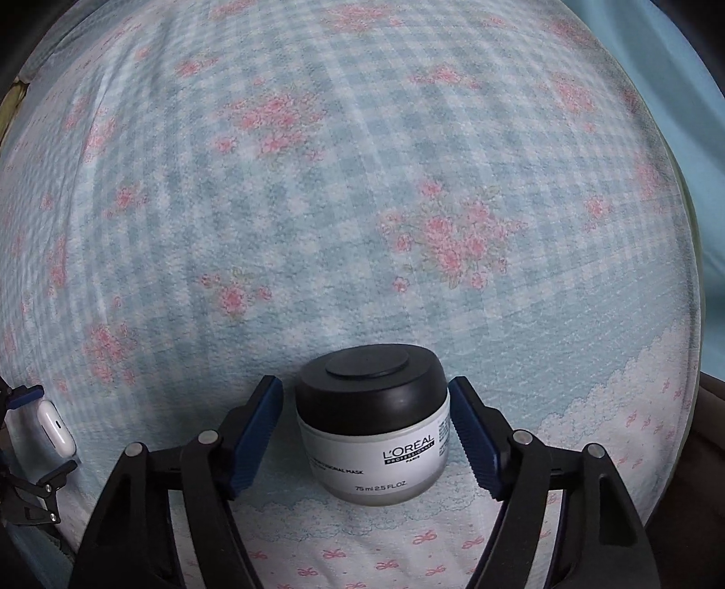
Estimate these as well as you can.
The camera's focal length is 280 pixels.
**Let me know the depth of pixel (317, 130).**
roughly 4.2 inches

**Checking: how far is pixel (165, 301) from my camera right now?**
roughly 4.4 inches

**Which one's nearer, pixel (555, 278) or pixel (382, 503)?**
pixel (382, 503)

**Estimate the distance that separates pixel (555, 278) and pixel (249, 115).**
roughly 6.7 inches

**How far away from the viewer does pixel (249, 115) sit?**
roughly 4.1 inches

